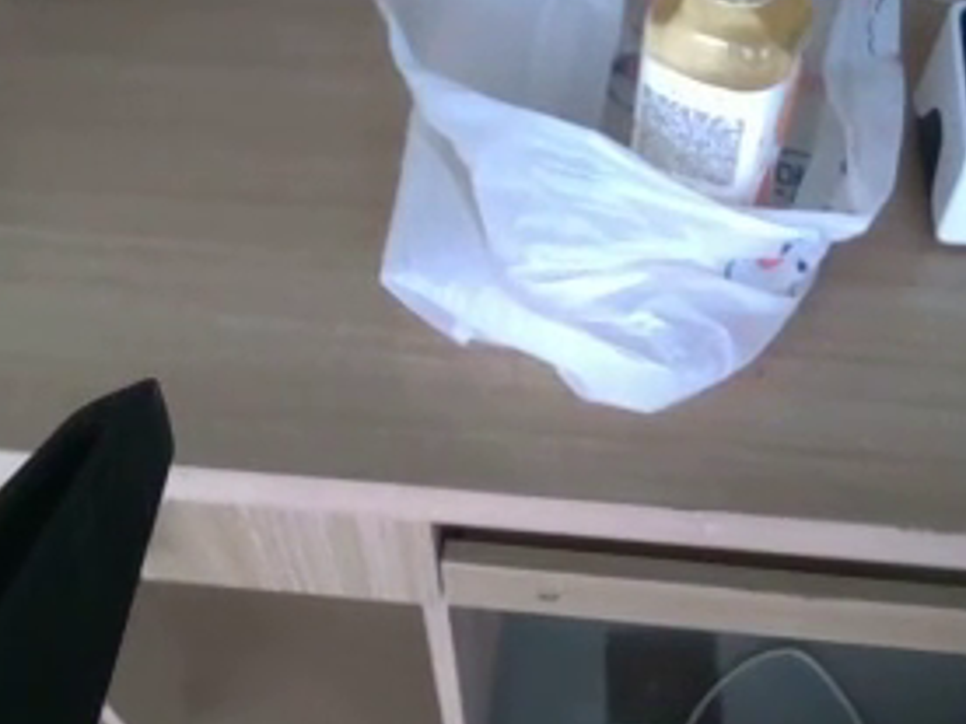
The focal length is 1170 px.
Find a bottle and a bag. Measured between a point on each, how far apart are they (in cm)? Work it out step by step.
Bottle: at (733, 8), depth ≈ 43.0 cm
Bag: at (561, 253), depth ≈ 46.5 cm
Difference across the image ≈ 10.5 cm
Depth difference = 46.5 - 43.0 = 3.5 cm
Distance = √(difference across the image² + depth difference²) = √(10.5² + 3.5²) = 11.1 cm
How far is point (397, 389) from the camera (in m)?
0.512
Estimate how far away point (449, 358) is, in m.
0.523
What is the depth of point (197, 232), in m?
0.565
